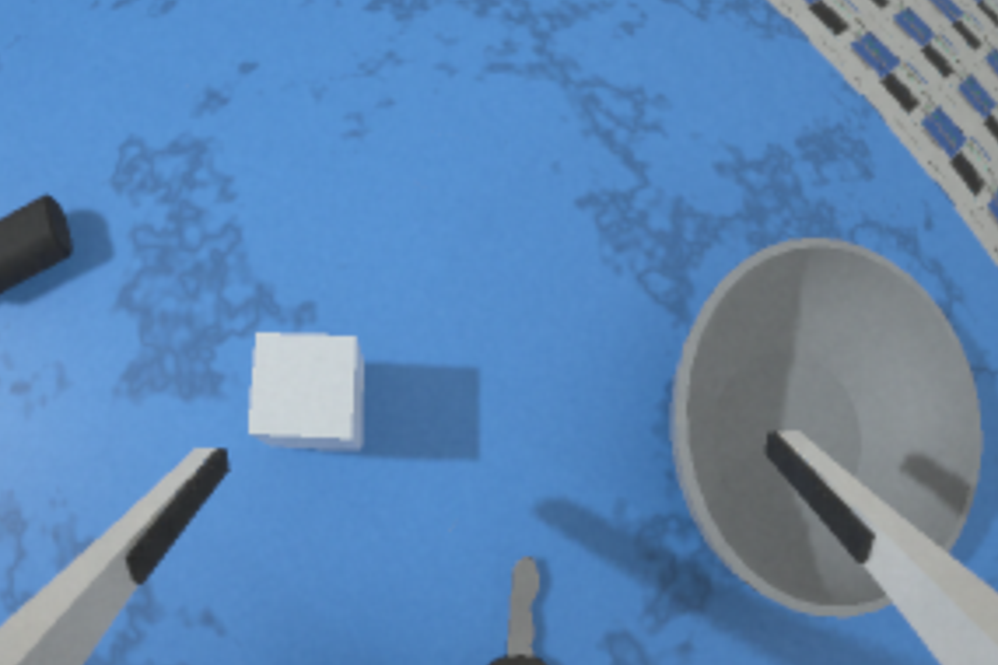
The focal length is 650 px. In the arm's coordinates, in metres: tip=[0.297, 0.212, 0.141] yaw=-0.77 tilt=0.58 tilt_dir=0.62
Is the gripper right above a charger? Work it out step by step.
Charger: at (12, 250)
Spot straight below the gripper: (470, 483)
Offset right in the picture: about -0.155 m
Offset up in the picture: about 0.065 m
Picture right, in the arm's axes = (cos(yaw), sin(yaw)) = (cos(-0.77), sin(-0.77)) = (0.718, -0.696)
Picture up, in the arm's axes = (-sin(yaw), cos(yaw)) = (0.696, 0.718)
Move = offset right * picture right + offset up * picture up = -0.155 * (0.718, -0.696) + 0.065 * (0.696, 0.718) = (-0.066, 0.155) m
Target = tip + move = (0.297, 0.212) + (-0.066, 0.155) = (0.231, 0.367) m
Length of the move = sqrt((-0.066)^2 + 0.155^2) = 0.168 m
Lined up (within 0.02 m)? 0.168 >= 0.02, so no
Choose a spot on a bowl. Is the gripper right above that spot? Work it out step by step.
Bowl: at (828, 379)
Spot straight below the gripper: (470, 483)
Offset right in the picture: about 0.123 m
Offset up in the picture: about 0.026 m
Picture right, in the arm's axes = (cos(yaw), sin(yaw)) = (cos(-0.77), sin(-0.77)) = (0.718, -0.696)
Picture up, in the arm's axes = (-sin(yaw), cos(yaw)) = (0.696, 0.718)
Move = offset right * picture right + offset up * picture up = 0.123 * (0.718, -0.696) + 0.026 * (0.696, 0.718) = (0.106, -0.067) m
Target = tip + move = (0.297, 0.212) + (0.106, -0.067) = (0.403, 0.145) m
Length of the move = sqrt(0.106^2 + (-0.067)^2) = 0.125 m
Lined up (within 0.02 m)? 0.125 >= 0.02, so no
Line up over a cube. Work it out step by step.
Cube: at (306, 390)
Spot straight below the gripper: (470, 483)
Offset right in the picture: about -0.044 m
Offset up in the picture: about 0.023 m
Picture right, in the arm's axes = (cos(yaw), sin(yaw)) = (cos(-0.77), sin(-0.77)) = (0.718, -0.696)
Picture up, in the arm's axes = (-sin(yaw), cos(yaw)) = (0.696, 0.718)
Move = offset right * picture right + offset up * picture up = -0.044 * (0.718, -0.696) + 0.023 * (0.696, 0.718) = (-0.016, 0.047) m
Target = tip + move = (0.297, 0.212) + (-0.016, 0.047) = (0.281, 0.259) m
Length of the move = sqrt((-0.016)^2 + 0.047^2) = 0.050 m
Lined up before moving (within 0.02 m)? 0.050 >= 0.02, so no
